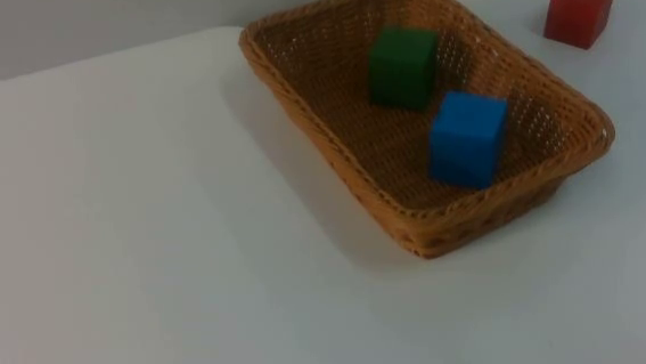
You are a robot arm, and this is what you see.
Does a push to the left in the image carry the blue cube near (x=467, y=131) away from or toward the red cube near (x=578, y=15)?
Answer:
Away from.
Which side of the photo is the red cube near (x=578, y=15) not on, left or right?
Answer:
Left.
